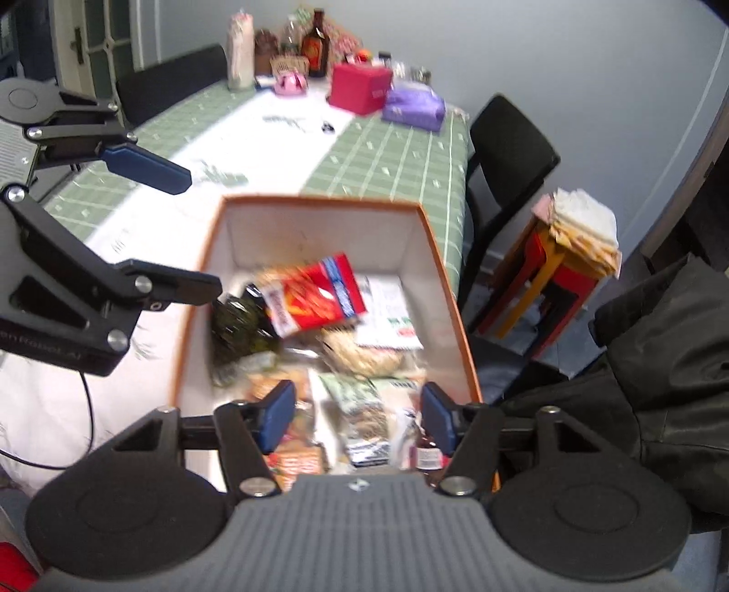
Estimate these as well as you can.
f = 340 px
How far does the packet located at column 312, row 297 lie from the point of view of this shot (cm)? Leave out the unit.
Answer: 32.6
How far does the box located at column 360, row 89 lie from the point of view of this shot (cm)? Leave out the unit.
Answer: 70.4
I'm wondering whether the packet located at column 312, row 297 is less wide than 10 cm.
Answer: yes
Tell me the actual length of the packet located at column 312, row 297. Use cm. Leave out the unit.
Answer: 8.8
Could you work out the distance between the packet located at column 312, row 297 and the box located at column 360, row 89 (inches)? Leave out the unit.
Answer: 25.3
